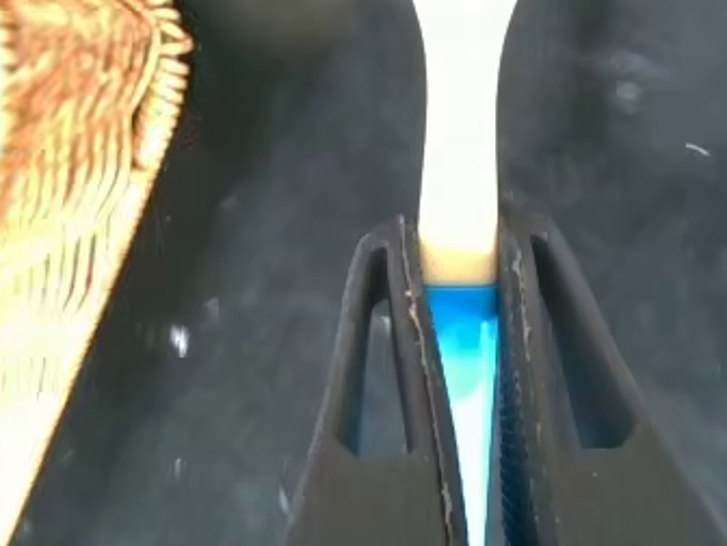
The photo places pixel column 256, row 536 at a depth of 204 mm.
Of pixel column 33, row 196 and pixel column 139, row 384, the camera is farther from pixel column 139, row 384.
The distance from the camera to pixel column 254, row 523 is 203 mm.
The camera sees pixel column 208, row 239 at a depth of 177 mm.
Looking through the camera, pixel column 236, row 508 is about 202 mm away.
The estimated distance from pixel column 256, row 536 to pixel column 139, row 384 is 55 mm.
